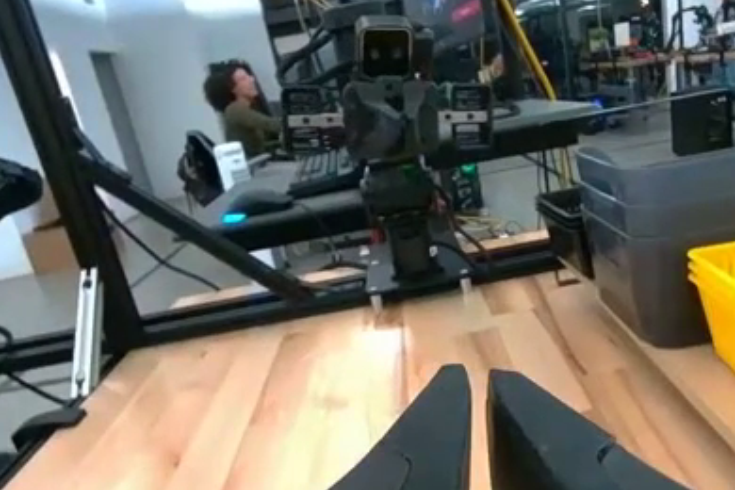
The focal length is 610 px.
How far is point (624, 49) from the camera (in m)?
4.436
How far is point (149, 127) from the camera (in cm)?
451.4
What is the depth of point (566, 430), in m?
0.079
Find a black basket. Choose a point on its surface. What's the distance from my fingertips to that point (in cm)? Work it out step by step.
Where the fingertips would meet: pixel (486, 387), depth: about 10.9 cm
Black basket: pixel (566, 221), depth: about 55.1 cm
Forward = object depth - fingertip depth = 55.1 - 10.9 = 44.2 cm
Right of the fingertips: about 11.5 cm
Down from the fingertips: about -7.4 cm
Straight-line distance = sqrt(forward^2 + right^2 + down^2) = sqrt(44.2^2 + 11.5^2 + (-7.4)^2) = 46.3 cm
